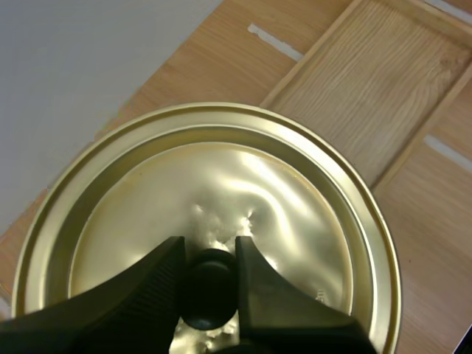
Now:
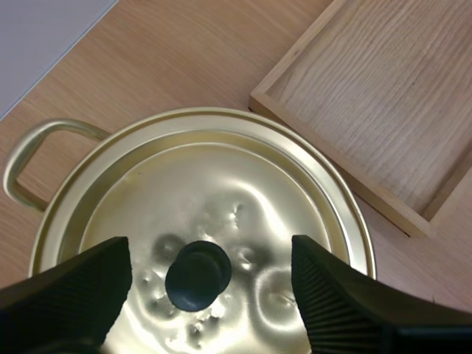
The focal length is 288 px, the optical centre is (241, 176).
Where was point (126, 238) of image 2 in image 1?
on the gripper
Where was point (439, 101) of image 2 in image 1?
[369, 131]
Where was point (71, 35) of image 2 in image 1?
[125, 95]
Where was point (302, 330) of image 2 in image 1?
hidden
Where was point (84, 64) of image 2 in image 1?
[132, 113]
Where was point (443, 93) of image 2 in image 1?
[373, 125]
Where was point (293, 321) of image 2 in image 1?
hidden
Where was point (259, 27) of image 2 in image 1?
[247, 85]
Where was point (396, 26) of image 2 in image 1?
[339, 81]
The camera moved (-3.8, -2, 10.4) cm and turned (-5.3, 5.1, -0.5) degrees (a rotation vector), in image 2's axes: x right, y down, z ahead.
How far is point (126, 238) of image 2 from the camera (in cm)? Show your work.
Same point in image 1: it moves with the camera, so can't triangulate
Depth by eye ≈ 11.4 cm
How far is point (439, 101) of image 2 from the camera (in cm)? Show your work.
Same point in image 1: (369, 131)
Lens distortion: small
With the camera's turn undone = (369, 131) rotated by (5.3, -5.1, 0.5) degrees = (342, 106)
Disparity in x = 342 − 439 = -97 px
Pixels from centre = 342 − 241 = 101 px
Depth = (focal length × move right − pixels from centre × move ahead) / disparity = (288 × (-3.8) − 101 × 10.4) / (-97) = (-1094.4 − 1050.4) / (-97) = -2144.8 / (-97) = 22.1 cm
